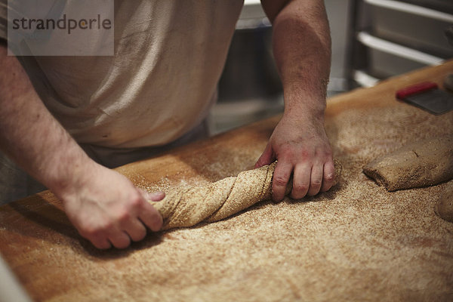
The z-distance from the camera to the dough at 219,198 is 83.7 centimetres.
